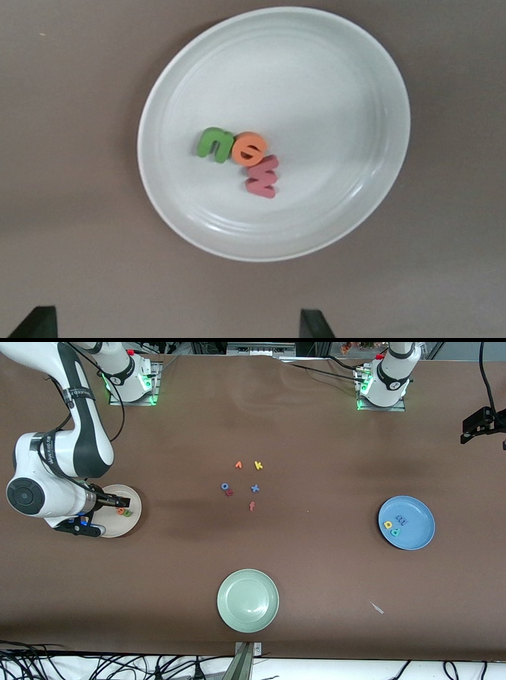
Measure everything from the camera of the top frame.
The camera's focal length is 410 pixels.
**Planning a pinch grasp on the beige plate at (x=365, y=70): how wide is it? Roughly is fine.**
0.20 metres

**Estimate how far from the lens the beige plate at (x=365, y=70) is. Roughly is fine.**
0.29 metres

